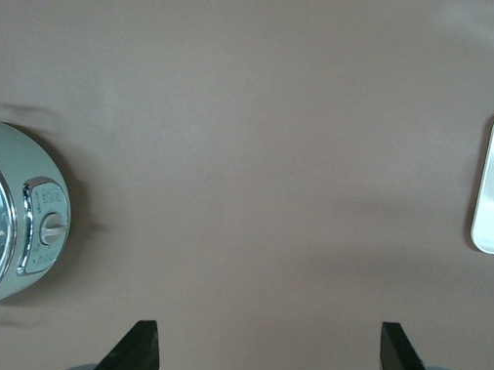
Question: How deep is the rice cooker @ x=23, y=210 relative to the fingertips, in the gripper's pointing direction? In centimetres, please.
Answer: 27.0 centimetres

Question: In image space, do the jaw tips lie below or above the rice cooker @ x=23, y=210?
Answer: Below

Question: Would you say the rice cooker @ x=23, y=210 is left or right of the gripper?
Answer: Left

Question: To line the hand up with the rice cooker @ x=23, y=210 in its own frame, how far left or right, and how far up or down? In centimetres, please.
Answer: Left by 30.0 centimetres and up by 2.6 centimetres

